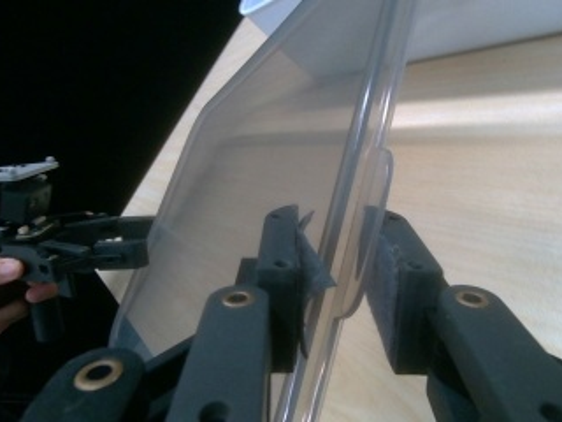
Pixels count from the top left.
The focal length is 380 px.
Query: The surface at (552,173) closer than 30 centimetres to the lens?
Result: Yep.
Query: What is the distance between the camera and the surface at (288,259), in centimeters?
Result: It's roughly 7.7 centimetres from the lens.
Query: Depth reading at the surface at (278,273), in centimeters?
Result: 7.4 centimetres from the camera.
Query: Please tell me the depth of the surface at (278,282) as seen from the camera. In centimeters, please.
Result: About 7.4 centimetres from the camera.
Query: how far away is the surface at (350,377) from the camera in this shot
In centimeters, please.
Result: It's about 15.9 centimetres away.
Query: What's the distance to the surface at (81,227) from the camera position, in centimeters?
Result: Depth: 34.8 centimetres.
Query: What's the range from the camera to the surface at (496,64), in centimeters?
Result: It's roughly 18.6 centimetres from the lens.
